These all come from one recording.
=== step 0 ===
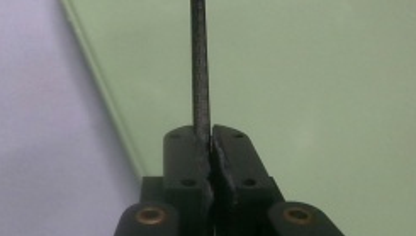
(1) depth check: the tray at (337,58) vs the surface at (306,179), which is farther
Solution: The tray at (337,58)
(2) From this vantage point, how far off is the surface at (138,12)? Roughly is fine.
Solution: ~22 cm
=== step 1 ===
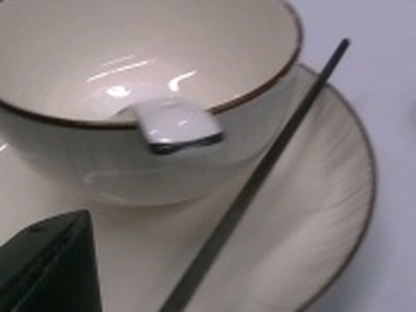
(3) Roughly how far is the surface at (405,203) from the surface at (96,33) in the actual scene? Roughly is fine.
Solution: ~15 cm
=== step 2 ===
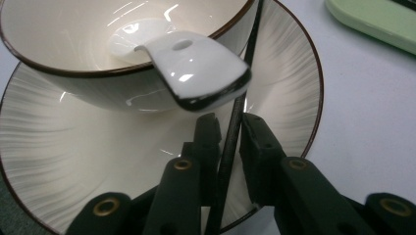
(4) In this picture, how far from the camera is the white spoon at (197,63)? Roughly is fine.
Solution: ~5 cm
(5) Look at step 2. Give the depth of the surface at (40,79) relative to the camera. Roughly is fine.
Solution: ~14 cm
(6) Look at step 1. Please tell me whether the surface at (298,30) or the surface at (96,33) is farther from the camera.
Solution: The surface at (96,33)
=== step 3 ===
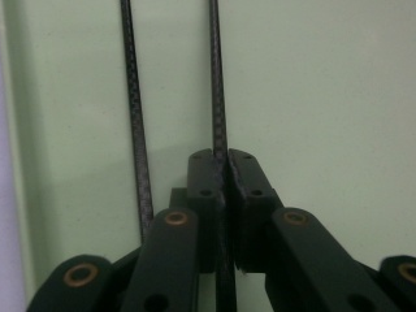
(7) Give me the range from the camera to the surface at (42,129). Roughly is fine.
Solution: ~10 cm
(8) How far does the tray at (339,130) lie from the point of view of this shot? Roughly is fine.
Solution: ~15 cm
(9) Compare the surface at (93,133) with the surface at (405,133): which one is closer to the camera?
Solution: The surface at (93,133)
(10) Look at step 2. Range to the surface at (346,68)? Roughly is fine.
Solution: ~15 cm
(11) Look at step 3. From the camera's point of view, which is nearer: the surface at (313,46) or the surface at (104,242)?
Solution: The surface at (104,242)
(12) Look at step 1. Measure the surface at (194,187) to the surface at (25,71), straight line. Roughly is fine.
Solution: ~8 cm
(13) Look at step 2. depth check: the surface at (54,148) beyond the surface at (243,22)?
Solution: Yep
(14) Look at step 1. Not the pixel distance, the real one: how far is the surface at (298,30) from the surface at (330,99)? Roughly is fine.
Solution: ~5 cm
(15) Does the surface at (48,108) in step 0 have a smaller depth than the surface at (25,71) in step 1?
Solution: Yep
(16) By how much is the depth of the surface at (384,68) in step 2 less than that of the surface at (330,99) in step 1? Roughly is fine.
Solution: 7 cm
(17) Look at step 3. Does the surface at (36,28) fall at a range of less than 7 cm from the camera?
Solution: Nope
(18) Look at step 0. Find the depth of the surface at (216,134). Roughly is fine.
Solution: ~10 cm
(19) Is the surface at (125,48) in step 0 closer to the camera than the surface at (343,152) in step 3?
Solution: Nope
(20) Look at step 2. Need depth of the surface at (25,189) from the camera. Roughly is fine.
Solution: ~10 cm
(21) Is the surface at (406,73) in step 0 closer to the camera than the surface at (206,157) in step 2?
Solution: Nope
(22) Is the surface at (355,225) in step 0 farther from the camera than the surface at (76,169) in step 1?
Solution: Yep
